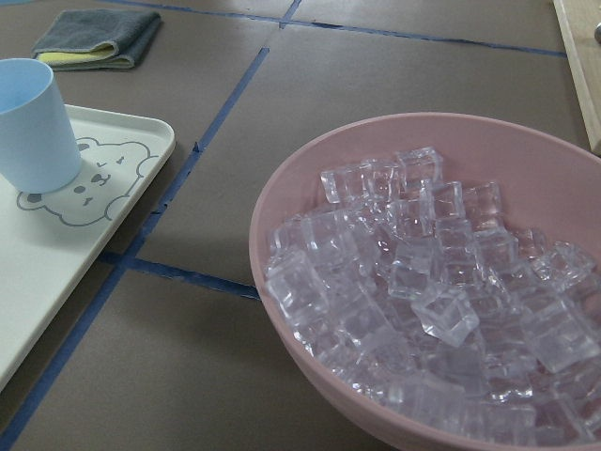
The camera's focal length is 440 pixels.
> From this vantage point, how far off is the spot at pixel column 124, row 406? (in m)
Depth: 0.250m.
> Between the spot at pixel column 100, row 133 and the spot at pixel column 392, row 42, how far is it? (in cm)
About 34.5cm.
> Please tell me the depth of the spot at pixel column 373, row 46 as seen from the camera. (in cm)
It's roughly 51.6cm from the lens.
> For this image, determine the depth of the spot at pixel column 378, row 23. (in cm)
I'd say 55.3cm.
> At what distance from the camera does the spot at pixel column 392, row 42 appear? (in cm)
Estimated at 52.2cm.
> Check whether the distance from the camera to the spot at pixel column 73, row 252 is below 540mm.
yes
